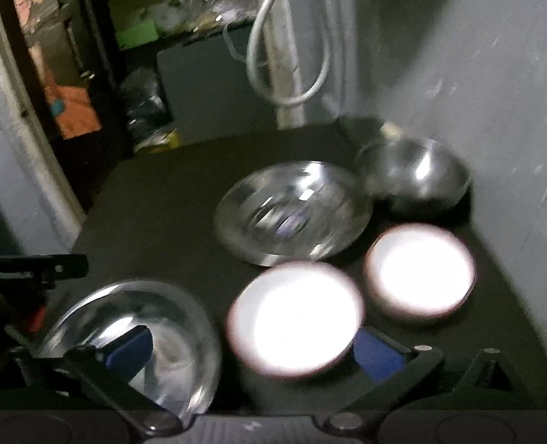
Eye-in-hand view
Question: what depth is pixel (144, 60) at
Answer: Around 1653 millimeters

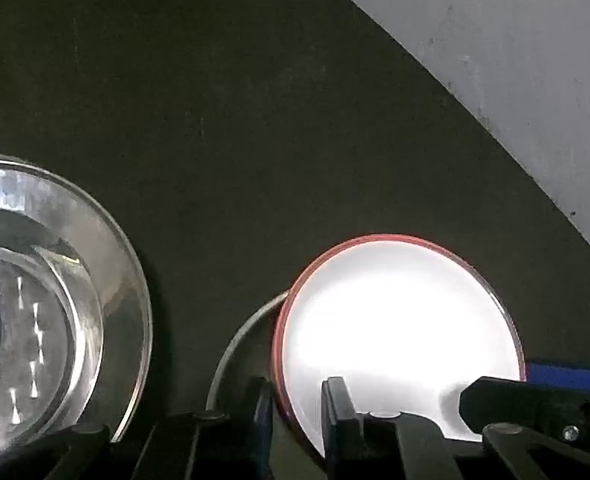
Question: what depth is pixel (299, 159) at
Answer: Around 316 millimeters

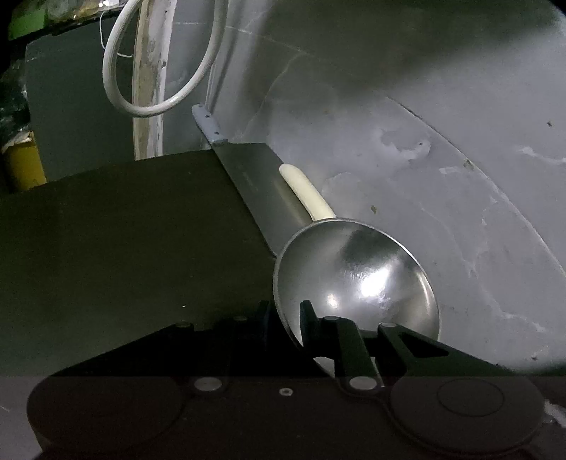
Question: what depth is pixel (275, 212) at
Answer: Around 259 millimeters

